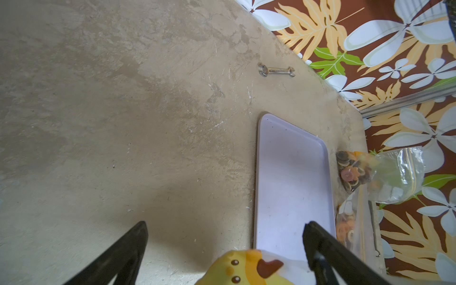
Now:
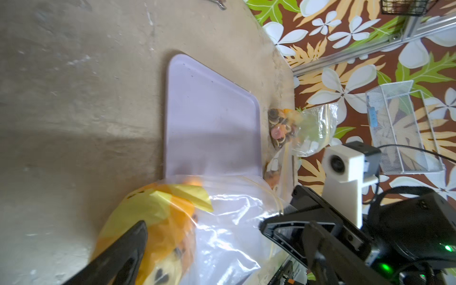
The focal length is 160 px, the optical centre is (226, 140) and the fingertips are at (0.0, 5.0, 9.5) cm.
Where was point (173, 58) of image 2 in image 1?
[263, 117]
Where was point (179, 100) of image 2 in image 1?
[265, 144]
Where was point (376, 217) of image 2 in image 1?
out of view
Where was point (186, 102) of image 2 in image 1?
[269, 146]
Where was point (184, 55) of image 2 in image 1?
[269, 114]
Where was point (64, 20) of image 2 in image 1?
[215, 104]
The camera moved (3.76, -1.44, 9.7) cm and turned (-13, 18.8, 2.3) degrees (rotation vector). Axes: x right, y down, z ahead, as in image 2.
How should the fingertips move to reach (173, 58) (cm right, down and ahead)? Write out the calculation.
Same point in image 1: (263, 117)
Lens distortion: small
Corrected for the turn = (263, 117) rotated by (13, -18.8, -2.3) degrees = (208, 78)
Disparity in x = 208 - 173 = 35 px
Pixels from centre = 208 - 226 = -18 px
Depth = (focal length × move right - pixels from centre × move ahead) / disparity = (160 × 3.76 - (-18) × 9.7) / 35 = (601.6 - (-174.6)) / 35 = 776.2 / 35 = 22.2 cm
Right of the camera ≈ -7.4 cm
Down from the camera ≈ -10.7 cm
Offset = (right, down, depth) - fingertips = (-7.4, -10.7, 22.2) - (0.0, 5.0, 9.5) = (-7.4, -15.7, 12.7) cm
Between the fingers? no
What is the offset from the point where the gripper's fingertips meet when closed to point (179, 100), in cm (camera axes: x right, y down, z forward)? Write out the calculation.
Same point in image 1: (265, 144)
Lens distortion: small
Corrected for the turn = (265, 144) rotated by (13, -18.8, -2.3) degrees = (211, 107)
Disparity in x = 211 - 179 = 32 px
Pixels from centre = 211 - 226 = -15 px
Depth = (focal length × move right - pixels from centre × move ahead) / disparity = (160 × 3.76 - (-15) × 9.7) / 32 = (601.6 - (-145.5)) / 32 = 747.1 / 32 = 23.3 cm
Right of the camera ≈ -6.9 cm
Down from the camera ≈ -5.5 cm
Offset = (right, down, depth) - fingertips = (-6.9, -5.5, 23.3) - (0.0, 5.0, 9.5) = (-6.9, -10.5, 13.8) cm
Between the fingers? no
